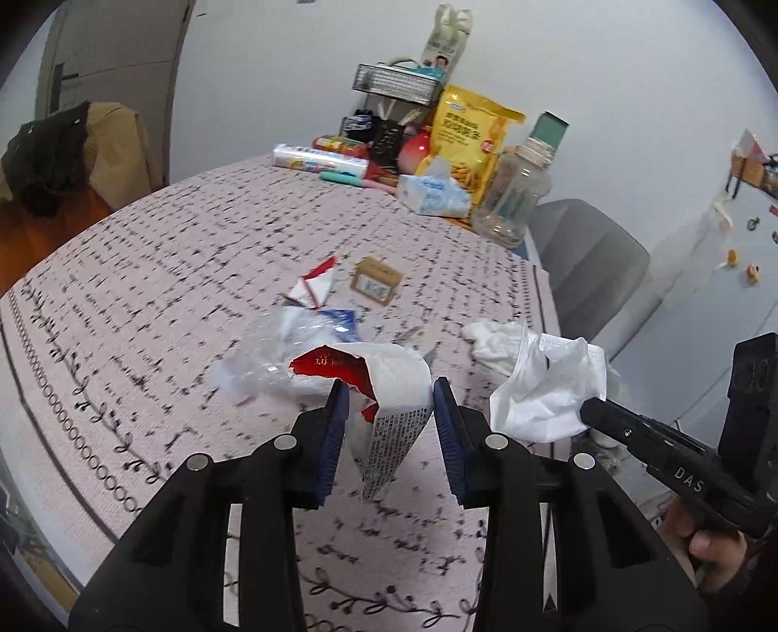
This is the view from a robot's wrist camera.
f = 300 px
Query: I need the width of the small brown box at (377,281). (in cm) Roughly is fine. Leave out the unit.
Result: 5
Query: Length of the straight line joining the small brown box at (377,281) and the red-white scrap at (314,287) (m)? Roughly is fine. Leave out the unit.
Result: 0.06
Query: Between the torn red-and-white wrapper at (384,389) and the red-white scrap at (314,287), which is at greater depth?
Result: red-white scrap
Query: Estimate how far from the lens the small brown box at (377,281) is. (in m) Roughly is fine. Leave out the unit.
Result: 0.31
